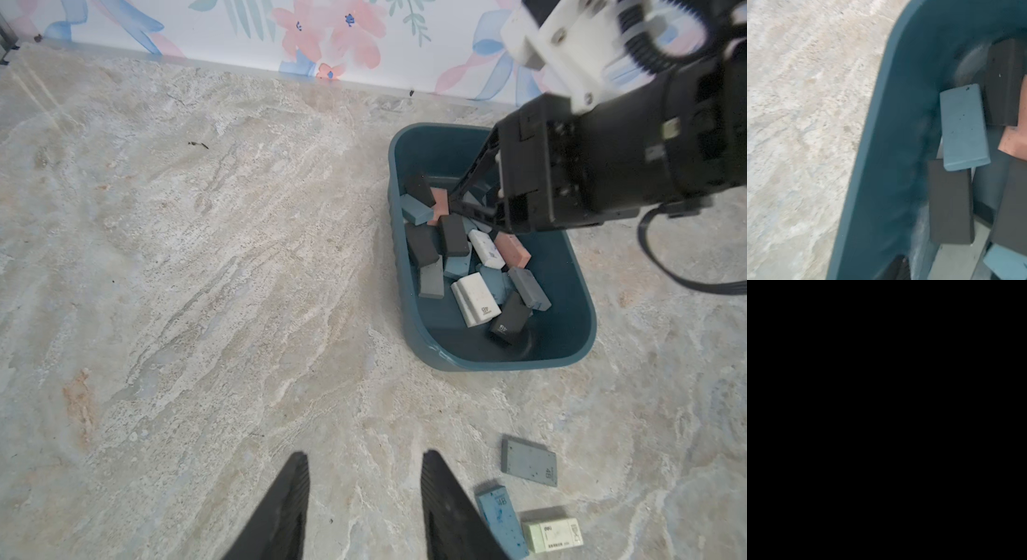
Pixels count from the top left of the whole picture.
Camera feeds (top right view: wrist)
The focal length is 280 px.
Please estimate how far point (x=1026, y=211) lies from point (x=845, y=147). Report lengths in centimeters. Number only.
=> 13.3
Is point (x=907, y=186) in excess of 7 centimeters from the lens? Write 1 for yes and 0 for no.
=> 1
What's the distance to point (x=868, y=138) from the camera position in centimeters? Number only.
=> 13.2
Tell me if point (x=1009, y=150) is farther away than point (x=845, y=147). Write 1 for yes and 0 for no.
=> 0
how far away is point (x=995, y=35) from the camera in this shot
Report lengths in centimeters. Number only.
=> 15.0
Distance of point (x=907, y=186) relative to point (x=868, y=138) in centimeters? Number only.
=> 5.0
